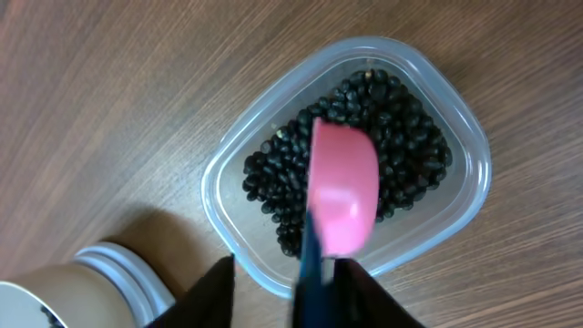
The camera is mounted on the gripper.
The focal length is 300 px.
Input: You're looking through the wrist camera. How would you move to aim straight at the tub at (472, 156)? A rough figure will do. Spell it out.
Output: Right by three inches; up by one inch.
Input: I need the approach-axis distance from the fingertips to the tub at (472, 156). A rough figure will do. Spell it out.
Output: Two inches.
